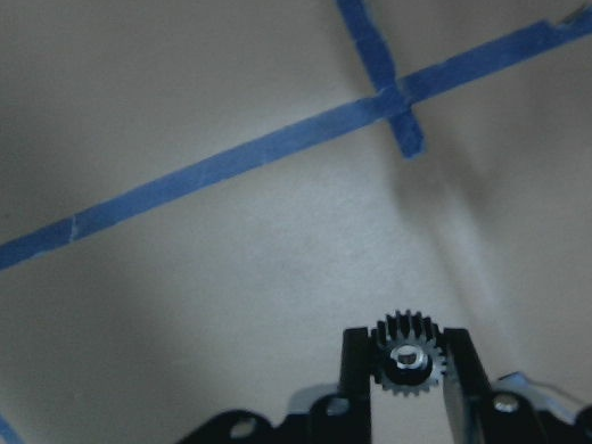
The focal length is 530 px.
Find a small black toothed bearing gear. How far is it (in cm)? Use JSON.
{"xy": [408, 340], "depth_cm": 15.2}
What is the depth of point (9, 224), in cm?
21.6
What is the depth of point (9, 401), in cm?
25.2
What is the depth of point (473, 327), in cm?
21.1
